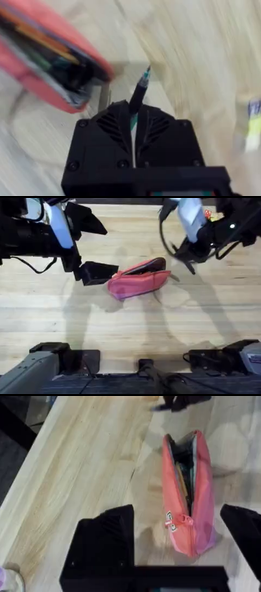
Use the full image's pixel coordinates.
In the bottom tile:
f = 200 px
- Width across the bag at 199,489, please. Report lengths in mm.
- approximately 86 millimetres
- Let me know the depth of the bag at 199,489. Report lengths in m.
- approximately 0.331 metres
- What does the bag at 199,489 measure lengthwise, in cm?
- approximately 24.1 centimetres
